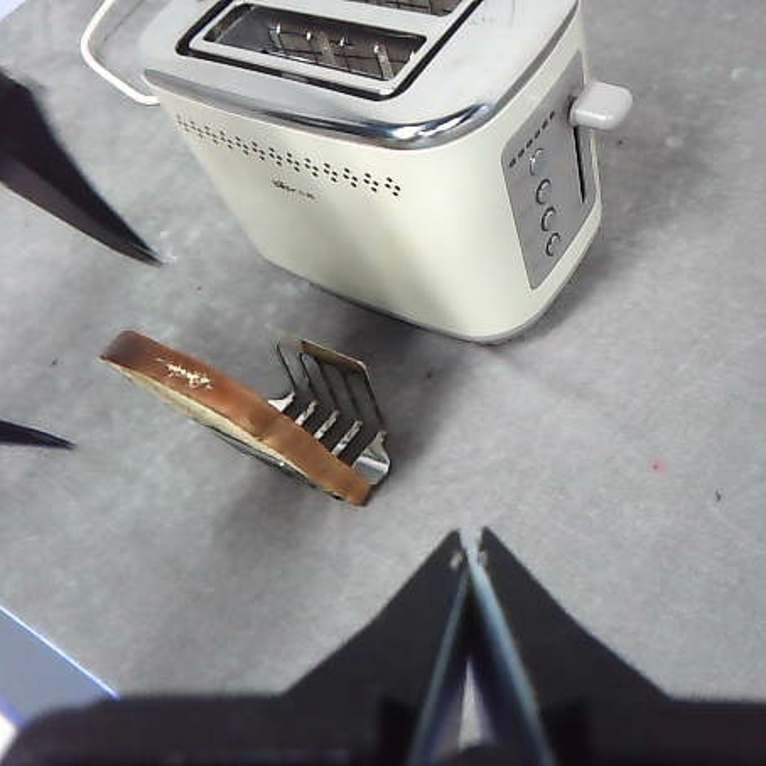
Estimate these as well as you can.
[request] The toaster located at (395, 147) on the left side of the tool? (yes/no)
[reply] yes
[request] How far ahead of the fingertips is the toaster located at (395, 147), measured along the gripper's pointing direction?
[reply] 0.271 m
